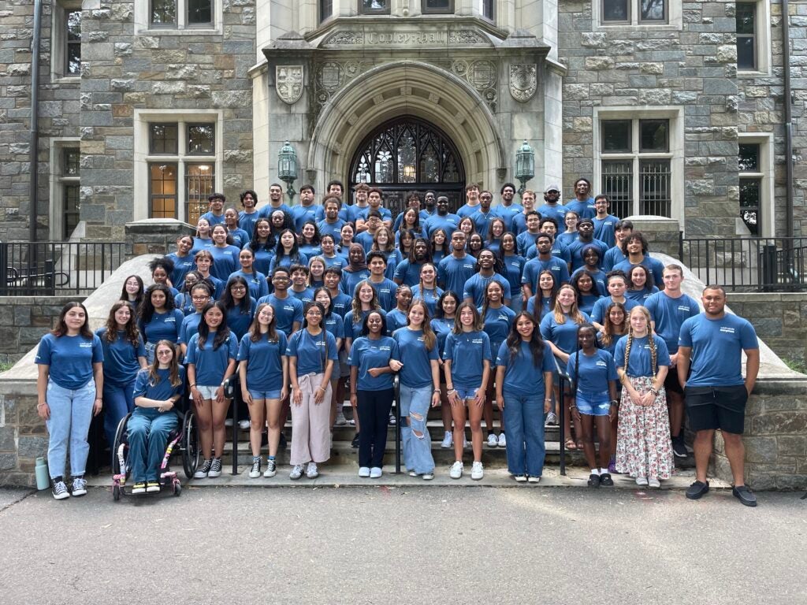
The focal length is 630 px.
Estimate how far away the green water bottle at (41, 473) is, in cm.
537.9
